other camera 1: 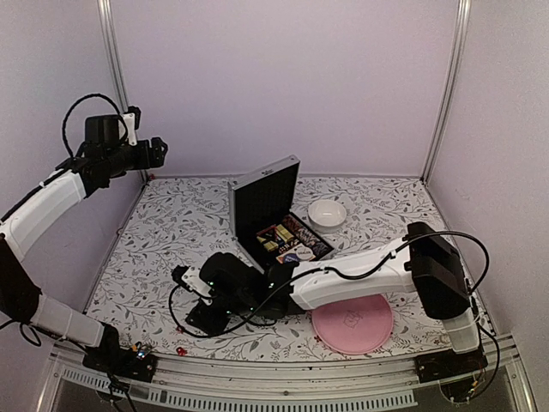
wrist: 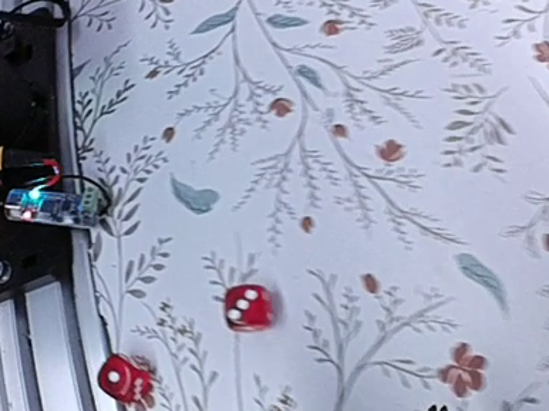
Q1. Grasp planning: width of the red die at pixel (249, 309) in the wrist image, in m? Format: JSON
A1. {"value_m": 0.019}

